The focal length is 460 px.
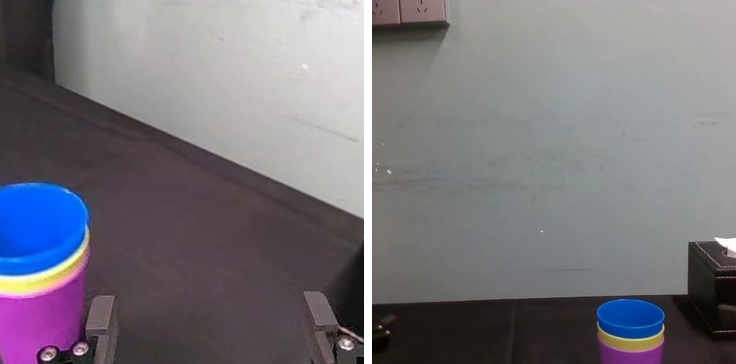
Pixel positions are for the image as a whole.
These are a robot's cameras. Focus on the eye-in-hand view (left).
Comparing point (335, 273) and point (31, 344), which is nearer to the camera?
point (31, 344)

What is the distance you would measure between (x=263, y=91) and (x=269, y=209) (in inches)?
14.04

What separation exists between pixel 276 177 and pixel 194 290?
1.584ft

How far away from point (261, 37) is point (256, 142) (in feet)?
0.59

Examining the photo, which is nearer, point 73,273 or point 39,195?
point 73,273

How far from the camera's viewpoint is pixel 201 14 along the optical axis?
76.2 cm

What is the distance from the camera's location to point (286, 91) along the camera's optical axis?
712mm

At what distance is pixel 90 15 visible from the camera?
935mm

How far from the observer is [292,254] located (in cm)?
38.0

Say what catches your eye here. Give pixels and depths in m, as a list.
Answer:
- cups (34, 324): 0.231 m

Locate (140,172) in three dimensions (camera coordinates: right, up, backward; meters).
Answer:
(-0.042, 0.010, -0.469)

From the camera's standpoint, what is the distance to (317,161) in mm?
726

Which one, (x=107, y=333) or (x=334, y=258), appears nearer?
(x=107, y=333)

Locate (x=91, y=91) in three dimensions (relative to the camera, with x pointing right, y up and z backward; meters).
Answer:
(-0.206, 0.207, -1.029)

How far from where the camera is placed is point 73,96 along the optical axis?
0.62 metres

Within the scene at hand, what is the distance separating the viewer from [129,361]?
0.938 feet

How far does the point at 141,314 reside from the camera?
1.041 ft

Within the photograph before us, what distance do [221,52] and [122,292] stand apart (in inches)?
21.12
